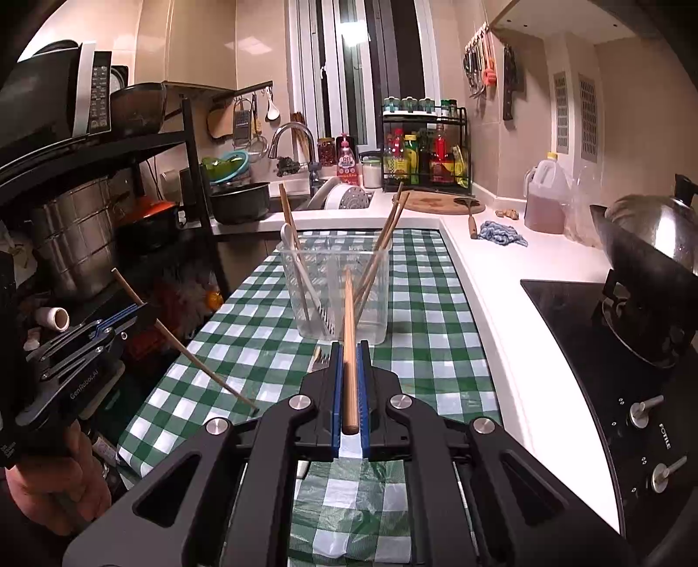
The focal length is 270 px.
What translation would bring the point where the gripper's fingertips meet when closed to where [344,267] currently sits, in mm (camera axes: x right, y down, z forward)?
(-6, -60, 212)

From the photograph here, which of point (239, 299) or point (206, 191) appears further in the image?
point (206, 191)

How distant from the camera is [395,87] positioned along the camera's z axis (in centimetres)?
109.4

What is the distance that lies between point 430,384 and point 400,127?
45.19 inches

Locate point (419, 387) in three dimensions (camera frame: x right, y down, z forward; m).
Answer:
(0.091, 0.130, 0.319)

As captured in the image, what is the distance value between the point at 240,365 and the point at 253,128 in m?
1.341

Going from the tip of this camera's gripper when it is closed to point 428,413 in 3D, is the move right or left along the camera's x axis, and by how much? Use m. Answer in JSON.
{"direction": "right", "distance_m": 0.023}

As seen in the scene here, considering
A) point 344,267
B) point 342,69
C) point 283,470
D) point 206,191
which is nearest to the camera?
point 283,470

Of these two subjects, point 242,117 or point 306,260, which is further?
point 242,117

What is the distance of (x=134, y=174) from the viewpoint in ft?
2.561

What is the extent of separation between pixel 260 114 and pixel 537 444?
1.602m

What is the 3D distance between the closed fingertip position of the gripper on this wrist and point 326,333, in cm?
28.2

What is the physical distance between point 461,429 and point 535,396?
0.760 feet

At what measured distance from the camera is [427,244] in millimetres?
724

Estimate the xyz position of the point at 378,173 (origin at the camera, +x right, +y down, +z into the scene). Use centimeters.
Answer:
(14.4, -53.3, 119.6)

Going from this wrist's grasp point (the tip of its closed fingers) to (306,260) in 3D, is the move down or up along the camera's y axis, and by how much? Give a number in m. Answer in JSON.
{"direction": "up", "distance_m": 0.069}

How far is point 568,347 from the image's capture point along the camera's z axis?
259 millimetres

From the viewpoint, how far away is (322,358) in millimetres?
375

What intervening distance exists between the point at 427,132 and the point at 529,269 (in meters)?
0.913

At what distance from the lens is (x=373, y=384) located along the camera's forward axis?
0.091 metres

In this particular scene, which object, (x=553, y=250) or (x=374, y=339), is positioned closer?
(x=374, y=339)

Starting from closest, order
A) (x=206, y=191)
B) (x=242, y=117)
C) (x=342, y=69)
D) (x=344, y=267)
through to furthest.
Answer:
(x=344, y=267) < (x=206, y=191) < (x=342, y=69) < (x=242, y=117)

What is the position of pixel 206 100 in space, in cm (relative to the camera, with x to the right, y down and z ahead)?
(-81.8, -106.2, 110.0)

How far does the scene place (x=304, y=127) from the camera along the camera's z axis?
104.4cm

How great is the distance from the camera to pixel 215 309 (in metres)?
1.016

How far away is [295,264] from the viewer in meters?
0.354

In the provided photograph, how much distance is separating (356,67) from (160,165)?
1.106 meters
